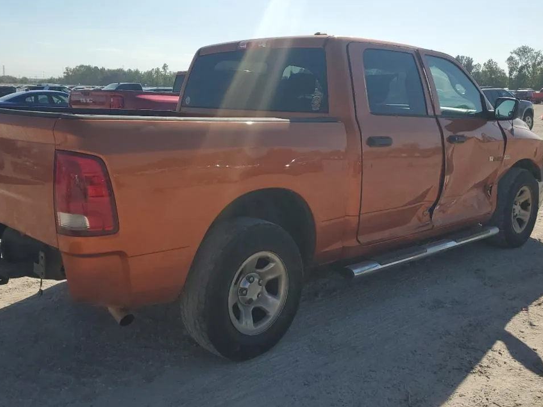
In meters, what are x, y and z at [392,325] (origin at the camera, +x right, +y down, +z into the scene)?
(0.88, 0.88, 3.82)

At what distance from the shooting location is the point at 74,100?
437 inches

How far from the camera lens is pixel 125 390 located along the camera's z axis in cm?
287

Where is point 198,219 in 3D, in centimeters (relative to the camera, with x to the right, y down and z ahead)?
(-40, 9, 279)

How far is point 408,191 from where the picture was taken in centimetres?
407

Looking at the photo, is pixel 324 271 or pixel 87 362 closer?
pixel 87 362

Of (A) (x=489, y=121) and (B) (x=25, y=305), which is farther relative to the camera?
(A) (x=489, y=121)

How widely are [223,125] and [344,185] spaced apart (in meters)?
1.07

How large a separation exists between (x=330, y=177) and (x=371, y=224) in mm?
658

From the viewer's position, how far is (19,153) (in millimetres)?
2643

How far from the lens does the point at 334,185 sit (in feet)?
11.4

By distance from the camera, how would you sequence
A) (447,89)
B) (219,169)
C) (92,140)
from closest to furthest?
(92,140) < (219,169) < (447,89)

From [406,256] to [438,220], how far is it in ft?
2.27

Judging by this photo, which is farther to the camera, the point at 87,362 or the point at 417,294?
the point at 417,294

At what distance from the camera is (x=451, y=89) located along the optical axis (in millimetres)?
4792

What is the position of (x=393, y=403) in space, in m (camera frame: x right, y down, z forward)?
(0.66, 1.09, 2.88)

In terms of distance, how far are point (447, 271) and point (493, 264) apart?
56 centimetres

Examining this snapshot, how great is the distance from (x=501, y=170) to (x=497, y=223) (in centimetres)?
55

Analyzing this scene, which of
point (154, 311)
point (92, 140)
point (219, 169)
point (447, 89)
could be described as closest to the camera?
point (92, 140)

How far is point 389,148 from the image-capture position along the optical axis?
3.81 metres

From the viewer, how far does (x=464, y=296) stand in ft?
14.4

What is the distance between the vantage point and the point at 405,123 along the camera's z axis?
401cm

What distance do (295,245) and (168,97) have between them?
786 centimetres
